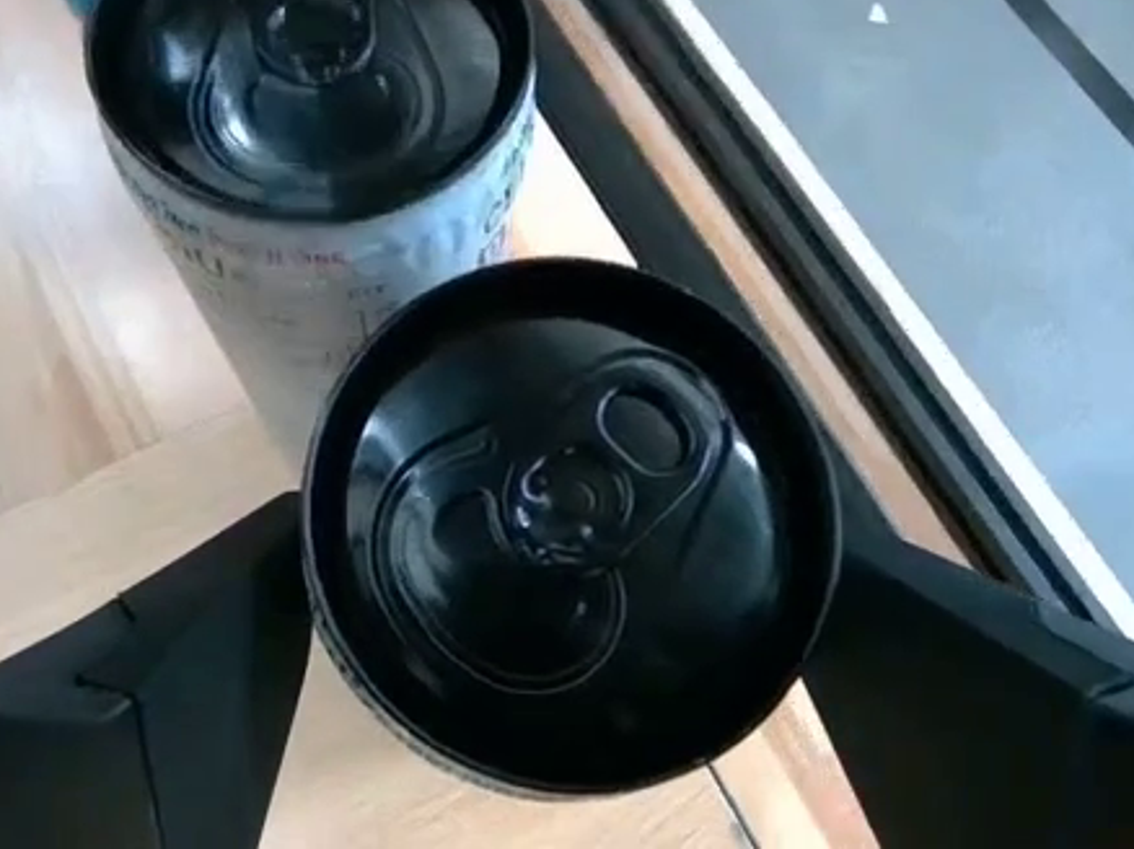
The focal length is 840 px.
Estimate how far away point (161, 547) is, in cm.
23.6
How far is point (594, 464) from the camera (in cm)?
9.2
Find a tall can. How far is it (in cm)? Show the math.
Position in the image: (311, 45)
Opposite edges: (159, 232), (529, 17)
Apparent span = sqrt((529 - 159)^2 + (232 - 17)^2) = 428 px
Physical span: about 5.5 cm
Depth = focal length * physical span / apparent span = 840 * 5.5 / 428 = 10.8 cm
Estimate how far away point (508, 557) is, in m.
0.090
